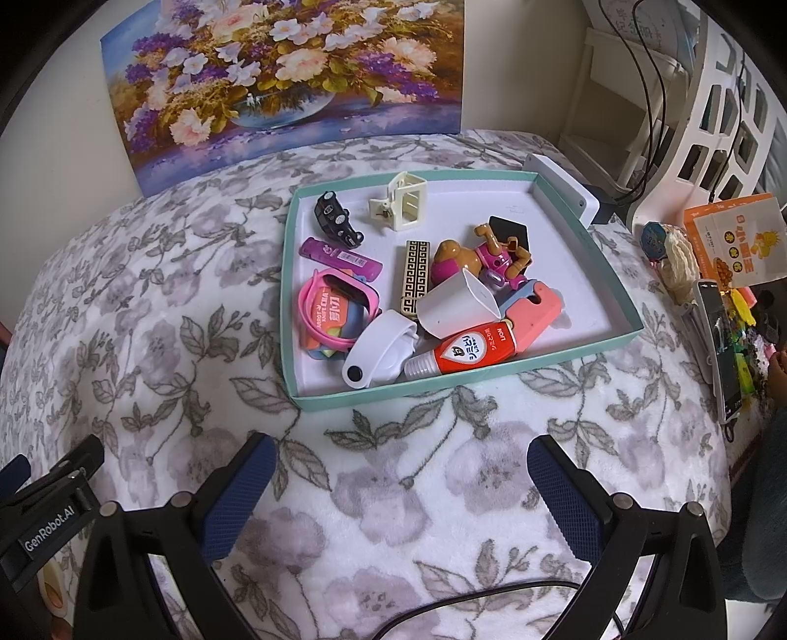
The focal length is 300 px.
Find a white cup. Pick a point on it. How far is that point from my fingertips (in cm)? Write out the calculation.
Where the fingertips would meet: at (401, 430), depth ≈ 12.9 cm
White cup: at (460, 305), depth ≈ 18.4 cm
Forward = object depth - fingertip depth = 18.4 - 12.9 = 5.5 cm
Right of the fingertips ≈ 3.7 cm
Down from the fingertips ≈ -6.2 cm
Total distance = √(forward² + right² + down²) = √(5.5² + 3.7² + (-6.2)²) = 9.1 cm
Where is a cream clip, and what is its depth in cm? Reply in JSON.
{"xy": [406, 202], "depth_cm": 26.3}
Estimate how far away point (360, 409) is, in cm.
20.6
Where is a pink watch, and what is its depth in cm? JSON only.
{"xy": [337, 308], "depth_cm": 21.5}
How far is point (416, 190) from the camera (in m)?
0.248
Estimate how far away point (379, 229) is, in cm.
28.3
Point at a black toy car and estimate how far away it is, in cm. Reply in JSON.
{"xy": [337, 219], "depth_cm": 24.6}
